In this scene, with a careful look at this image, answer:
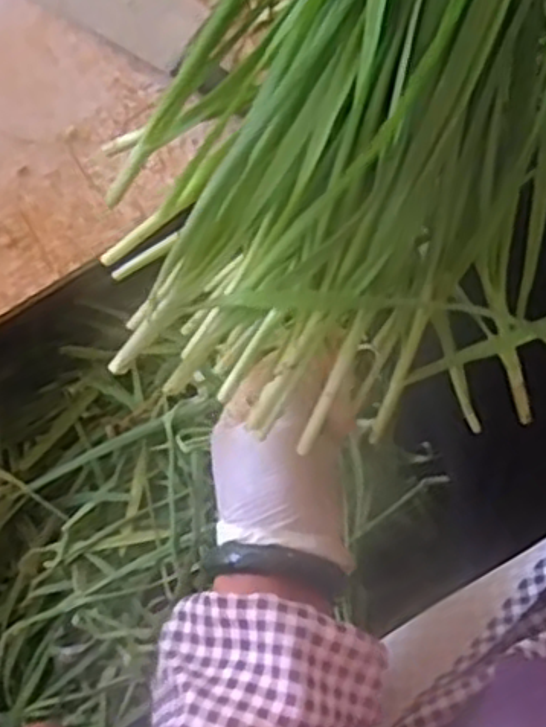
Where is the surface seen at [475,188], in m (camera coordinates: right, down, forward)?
(0.084, -0.073, 0.384)

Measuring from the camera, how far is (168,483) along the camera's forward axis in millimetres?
630

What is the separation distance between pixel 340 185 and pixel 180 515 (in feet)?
1.055

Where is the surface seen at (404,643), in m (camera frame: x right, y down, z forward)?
(0.073, 0.156, 0.503)

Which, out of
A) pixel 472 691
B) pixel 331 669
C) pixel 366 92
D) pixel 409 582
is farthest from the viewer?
pixel 409 582

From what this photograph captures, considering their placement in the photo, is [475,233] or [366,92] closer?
[366,92]

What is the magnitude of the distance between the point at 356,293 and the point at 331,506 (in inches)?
5.04

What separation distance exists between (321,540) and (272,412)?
0.073 metres

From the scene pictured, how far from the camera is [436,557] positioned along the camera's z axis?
652mm

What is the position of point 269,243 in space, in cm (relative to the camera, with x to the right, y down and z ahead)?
(-0.2, -5.0, 38.2)

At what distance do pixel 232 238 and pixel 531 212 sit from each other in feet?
0.417

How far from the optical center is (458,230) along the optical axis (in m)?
0.394

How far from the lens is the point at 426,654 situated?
0.489m

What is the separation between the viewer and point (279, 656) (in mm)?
384

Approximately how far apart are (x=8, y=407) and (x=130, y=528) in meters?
0.165

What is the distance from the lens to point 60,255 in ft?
2.163

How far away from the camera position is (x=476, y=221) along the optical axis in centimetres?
39.2

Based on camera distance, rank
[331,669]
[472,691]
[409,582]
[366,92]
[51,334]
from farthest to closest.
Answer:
[51,334] → [409,582] → [472,691] → [331,669] → [366,92]

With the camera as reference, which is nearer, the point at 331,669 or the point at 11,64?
the point at 331,669

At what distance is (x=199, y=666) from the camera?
40.1 centimetres

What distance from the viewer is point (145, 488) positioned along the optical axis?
634 millimetres

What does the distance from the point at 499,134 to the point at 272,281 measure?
10.9 centimetres

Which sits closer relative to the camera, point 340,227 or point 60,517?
point 340,227
